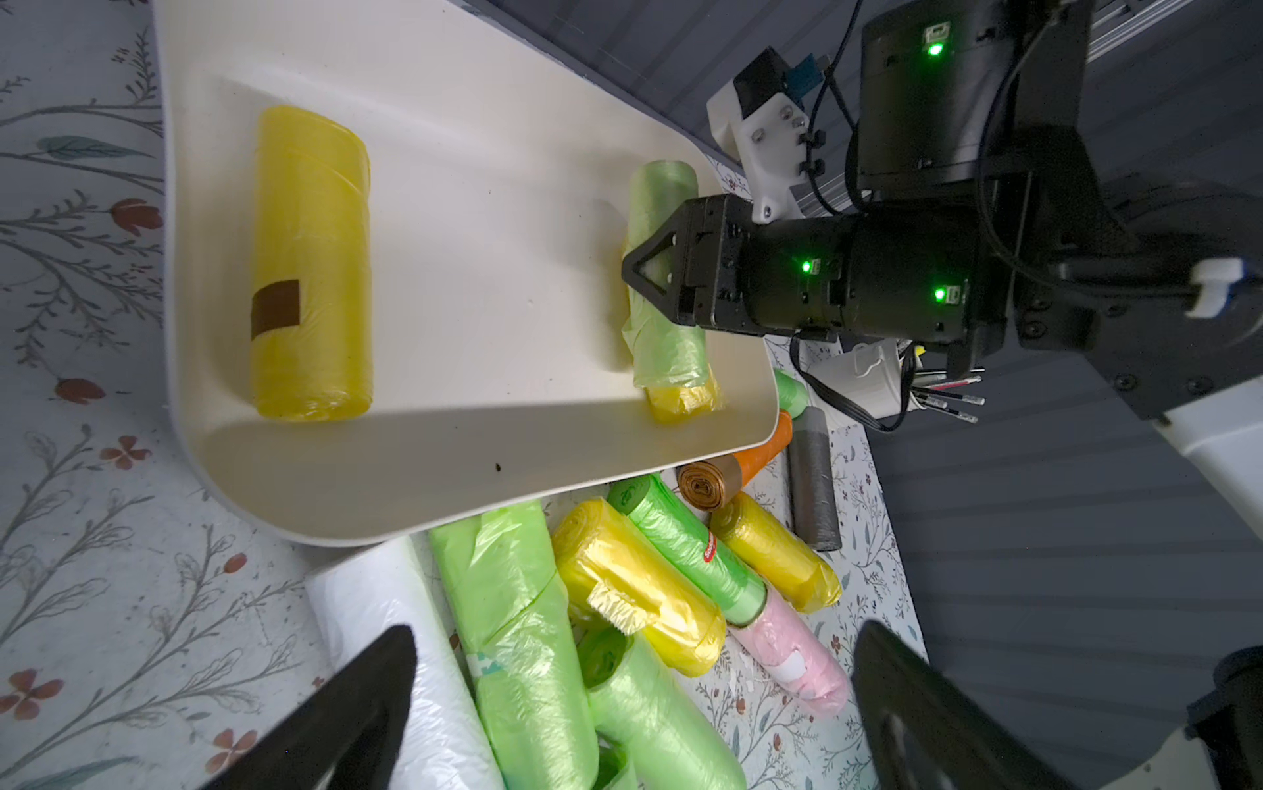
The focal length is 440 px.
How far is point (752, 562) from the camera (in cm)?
37.4
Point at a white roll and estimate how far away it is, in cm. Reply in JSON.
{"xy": [370, 594], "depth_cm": 17.5}
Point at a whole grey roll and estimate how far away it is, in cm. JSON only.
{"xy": [813, 500], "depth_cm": 46.5}
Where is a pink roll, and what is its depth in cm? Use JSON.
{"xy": [778, 640], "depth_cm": 34.0}
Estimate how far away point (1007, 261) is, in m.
0.161
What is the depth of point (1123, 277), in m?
0.140
